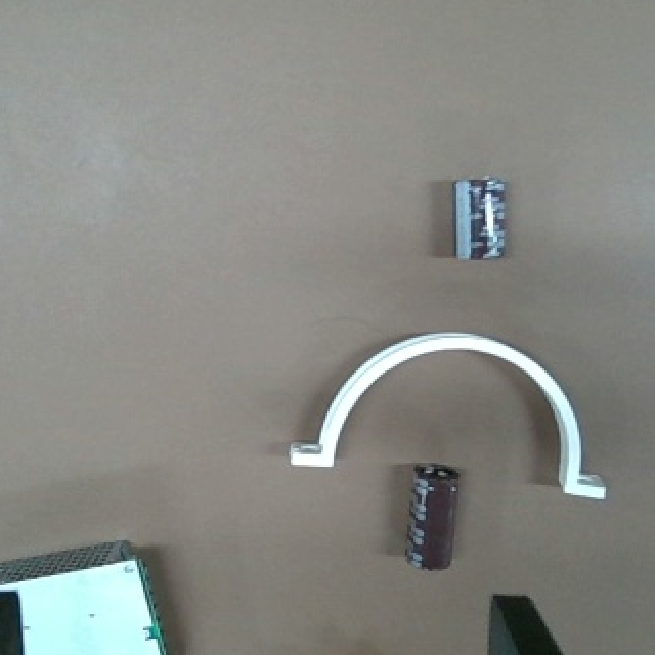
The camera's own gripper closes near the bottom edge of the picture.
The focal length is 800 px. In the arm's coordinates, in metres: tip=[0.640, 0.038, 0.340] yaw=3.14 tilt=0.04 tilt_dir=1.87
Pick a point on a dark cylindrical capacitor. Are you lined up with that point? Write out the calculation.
Dark cylindrical capacitor: at (432, 508)
Going straight down, the gripper lands at: (284, 369)
Offset right in the image ≈ 0.091 m
Offset up in the image ≈ -0.087 m
Image right, in the arm's axes = (cos(yaw), sin(yaw)) = (cos(3.14), sin(3.14)) = (-1.000, 0.002)
Image up, in the arm's axes = (-sin(yaw), cos(yaw)) = (-0.002, -1.000)
Move = offset right * image right + offset up * image up = 0.091 * (-1.000, 0.002) + (-0.087) * (-0.002, -1.000) = (-0.091, 0.087) m
New position = tip + move = (0.640, 0.038) + (-0.091, 0.087) = (0.549, 0.125) m
Length of the move = sqrt((-0.091)^2 + 0.087^2) = 0.126 m
Lined up (within 0.02 m)? 0.126 >= 0.02, so no
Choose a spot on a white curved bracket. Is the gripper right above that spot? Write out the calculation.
White curved bracket: at (306, 453)
Going straight down, the gripper lands at: (284, 369)
Offset right in the image ≈ 0.013 m
Offset up in the image ≈ -0.049 m
Image right, in the arm's axes = (cos(yaw), sin(yaw)) = (cos(3.14), sin(3.14)) = (-1.000, 0.002)
Image up, in the arm's axes = (-sin(yaw), cos(yaw)) = (-0.002, -1.000)
Move = offset right * image right + offset up * image up = 0.013 * (-1.000, 0.002) + (-0.049) * (-0.002, -1.000) = (-0.013, 0.049) m
New position = tip + move = (0.640, 0.038) + (-0.013, 0.049) = (0.627, 0.087) m
Length of the move = sqrt((-0.013)^2 + 0.049^2) = 0.051 m
Lined up (within 0.02 m)? 0.051 >= 0.02, so no
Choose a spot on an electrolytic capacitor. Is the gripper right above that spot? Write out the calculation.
Electrolytic capacitor: at (477, 197)
Going straight down, the gripper lands at: (284, 369)
Offset right in the image ≈ 0.117 m
Offset up in the image ≈ 0.104 m
Image right, in the arm's axes = (cos(yaw), sin(yaw)) = (cos(3.14), sin(3.14)) = (-1.000, 0.002)
Image up, in the arm's axes = (-sin(yaw), cos(yaw)) = (-0.002, -1.000)
Move = offset right * image right + offset up * image up = 0.117 * (-1.000, 0.002) + 0.104 * (-0.002, -1.000) = (-0.117, -0.104) m
New position = tip + move = (0.640, 0.038) + (-0.117, -0.104) = (0.523, -0.066) m
Length of the move = sqrt((-0.117)^2 + (-0.104)^2) = 0.157 m
Lined up (within 0.02 m)? 0.157 >= 0.02, so no
